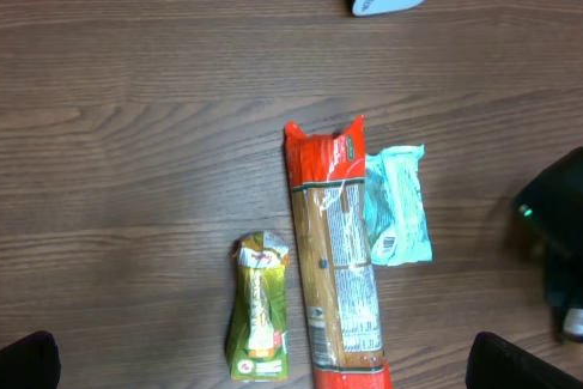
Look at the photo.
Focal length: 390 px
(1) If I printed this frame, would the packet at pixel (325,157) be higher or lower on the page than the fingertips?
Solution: Higher
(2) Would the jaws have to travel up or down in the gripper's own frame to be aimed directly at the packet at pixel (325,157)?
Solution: Down
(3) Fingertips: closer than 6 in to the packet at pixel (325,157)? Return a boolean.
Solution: False
